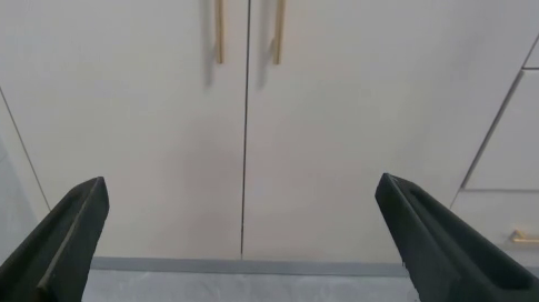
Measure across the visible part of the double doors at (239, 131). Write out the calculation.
Real size ~ 80.4 cm
Opposite edges: (19, 131), (487, 131)
Size in pixels = 487 - 19 = 468 px
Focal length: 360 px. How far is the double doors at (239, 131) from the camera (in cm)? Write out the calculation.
Depth = focal length * real size / size in pixels = 360 * 80.4 / 468 = 61.8 cm
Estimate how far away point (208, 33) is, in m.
0.51
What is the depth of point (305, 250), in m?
0.83
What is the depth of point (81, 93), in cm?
57.3
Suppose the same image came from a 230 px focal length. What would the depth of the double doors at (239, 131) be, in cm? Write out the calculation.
Depth = focal length * real size / size in pixels = 230 * 80.4 / 468 = 39.5 cm
